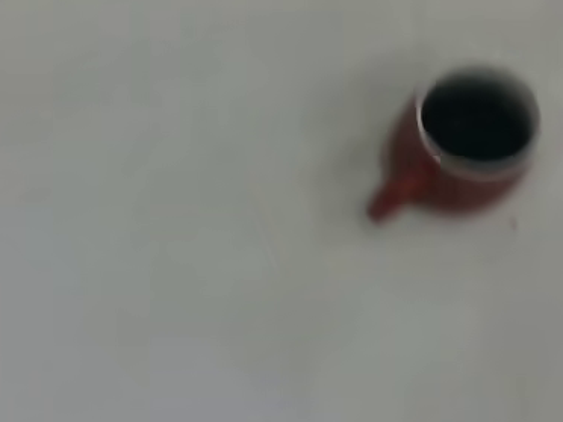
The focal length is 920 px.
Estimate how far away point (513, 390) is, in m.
0.619
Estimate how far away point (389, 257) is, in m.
0.641
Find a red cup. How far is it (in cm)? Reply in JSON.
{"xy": [463, 139], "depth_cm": 61.8}
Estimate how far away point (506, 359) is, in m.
0.624
